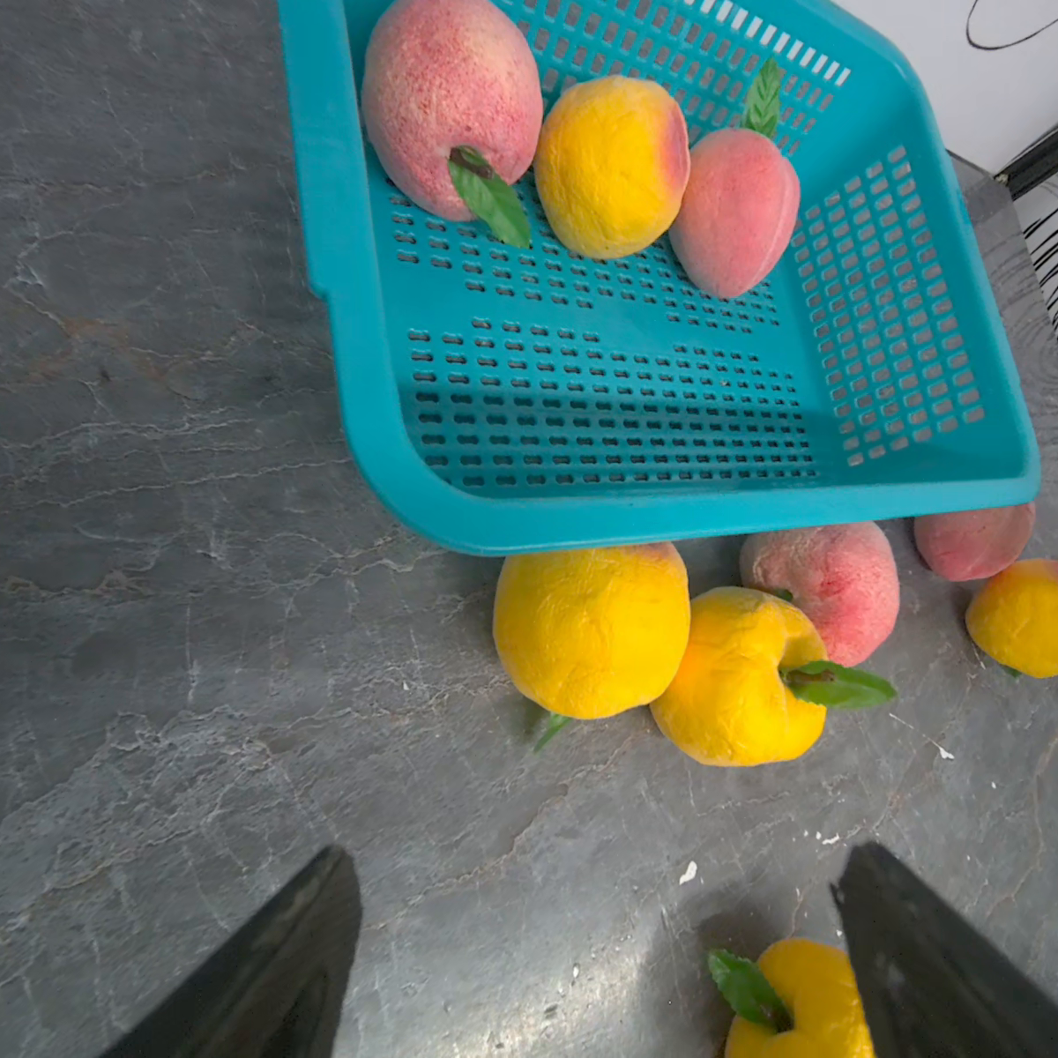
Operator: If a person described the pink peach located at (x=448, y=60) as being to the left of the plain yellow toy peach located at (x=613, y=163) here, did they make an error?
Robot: No.
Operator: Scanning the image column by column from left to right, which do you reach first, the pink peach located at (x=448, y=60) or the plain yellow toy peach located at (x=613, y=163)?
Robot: The pink peach.
